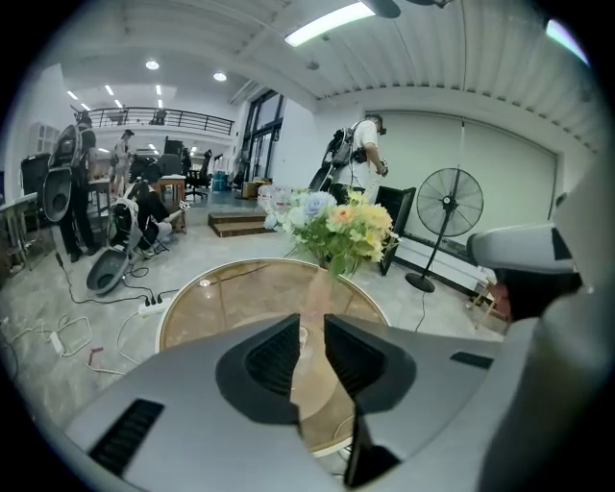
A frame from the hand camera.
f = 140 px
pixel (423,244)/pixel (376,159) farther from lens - Pixel (423,244)
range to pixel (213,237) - 1.7 meters
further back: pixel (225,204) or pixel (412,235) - Pixel (225,204)
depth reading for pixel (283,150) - 3.4 meters
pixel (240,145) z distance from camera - 5.4 meters
